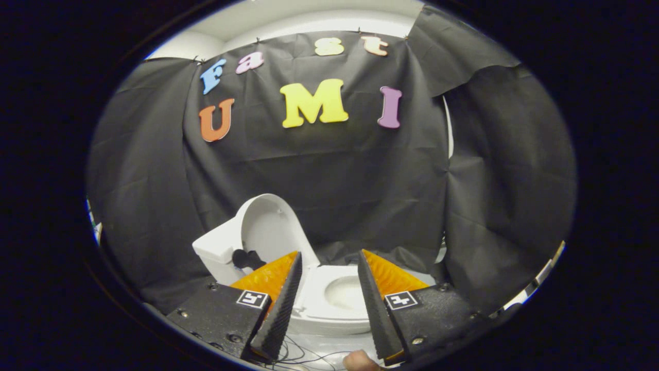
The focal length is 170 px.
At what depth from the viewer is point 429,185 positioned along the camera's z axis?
95.3cm

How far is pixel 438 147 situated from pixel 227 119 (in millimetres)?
1387

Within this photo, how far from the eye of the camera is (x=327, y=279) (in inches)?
21.16

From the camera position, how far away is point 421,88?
75.5cm

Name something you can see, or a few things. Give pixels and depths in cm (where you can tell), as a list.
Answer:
- seat (324, 304): 39.7 cm
- dark fitting (246, 258)
- white tank (219, 252): 26.7 cm

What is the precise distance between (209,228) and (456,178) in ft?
5.700

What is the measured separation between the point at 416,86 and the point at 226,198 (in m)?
1.570

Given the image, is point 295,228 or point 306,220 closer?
point 295,228

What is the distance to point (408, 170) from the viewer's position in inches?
39.68

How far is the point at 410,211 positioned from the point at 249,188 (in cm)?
111.6

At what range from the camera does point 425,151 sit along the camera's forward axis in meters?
0.900

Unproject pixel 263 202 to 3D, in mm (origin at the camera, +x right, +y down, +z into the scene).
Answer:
(-228, 52, 499)

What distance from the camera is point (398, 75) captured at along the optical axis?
2.581 feet

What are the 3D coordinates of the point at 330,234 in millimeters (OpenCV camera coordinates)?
(-29, 385, 1169)

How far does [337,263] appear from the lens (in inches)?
47.47

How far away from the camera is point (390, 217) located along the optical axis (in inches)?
44.05

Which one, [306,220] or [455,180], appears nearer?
[455,180]

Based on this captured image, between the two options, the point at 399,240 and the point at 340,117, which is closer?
the point at 340,117
